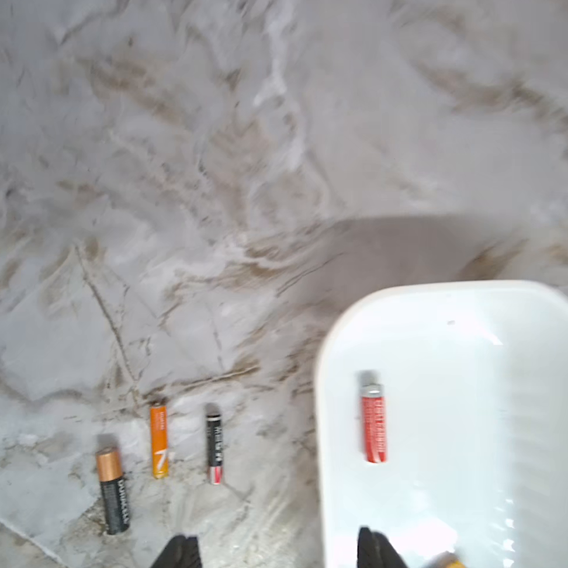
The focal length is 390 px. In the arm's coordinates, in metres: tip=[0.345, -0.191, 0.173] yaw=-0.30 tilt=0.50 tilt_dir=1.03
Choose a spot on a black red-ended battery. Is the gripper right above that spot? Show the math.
Black red-ended battery: at (214, 449)
Going straight down, the gripper lands at: (249, 417)
Offset right in the image ≈ -0.023 m
Offset up in the image ≈ -0.018 m
Image right, in the arm's axes = (cos(yaw), sin(yaw)) = (cos(-0.30), sin(-0.30)) = (0.955, -0.296)
Image up, in the arm's axes = (-sin(yaw), cos(yaw)) = (0.296, 0.955)
Move = offset right × image right + offset up × image up = -0.023 × (0.955, -0.296) + (-0.018) × (0.296, 0.955) = (-0.027, -0.010) m
Target = tip + move = (0.345, -0.191) + (-0.027, -0.010) = (0.318, -0.201) m
Distance to move = √((-0.027)² + (-0.010)²) = 0.029 m
Lined up (within 0.02 m)? 0.029 ≥ 0.02, so no
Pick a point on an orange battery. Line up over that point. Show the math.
Orange battery: at (158, 440)
Going straight down, the gripper lands at: (249, 417)
Offset right in the image ≈ -0.057 m
Offset up in the image ≈ -0.010 m
Image right, in the arm's axes = (cos(yaw), sin(yaw)) = (cos(-0.30), sin(-0.30)) = (0.955, -0.296)
Image up, in the arm's axes = (-sin(yaw), cos(yaw)) = (0.296, 0.955)
Move = offset right × image right + offset up × image up = -0.057 × (0.955, -0.296) + (-0.010) × (0.296, 0.955) = (-0.057, 0.007) m
Target = tip + move = (0.345, -0.191) + (-0.057, 0.007) = (0.288, -0.184) m
Distance to move = √((-0.057)² + 0.007²) = 0.057 m
Already lined up (within 0.02 m)? 0.057 ≥ 0.02, so no
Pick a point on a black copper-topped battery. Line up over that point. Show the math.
Black copper-topped battery: at (112, 492)
Going straight down, the gripper lands at: (249, 417)
Offset right in the image ≈ -0.084 m
Offset up in the image ≈ -0.039 m
Image right, in the arm's axes = (cos(yaw), sin(yaw)) = (cos(-0.30), sin(-0.30)) = (0.955, -0.296)
Image up, in the arm's axes = (-sin(yaw), cos(yaw)) = (0.296, 0.955)
Move = offset right × image right + offset up × image up = -0.084 × (0.955, -0.296) + (-0.039) × (0.296, 0.955) = (-0.092, -0.012) m
Target = tip + move = (0.345, -0.191) + (-0.092, -0.012) = (0.253, -0.203) m
Distance to move = √((-0.092)² + (-0.012)²) = 0.093 m
Already lined up (within 0.02 m)? 0.093 ≥ 0.02, so no
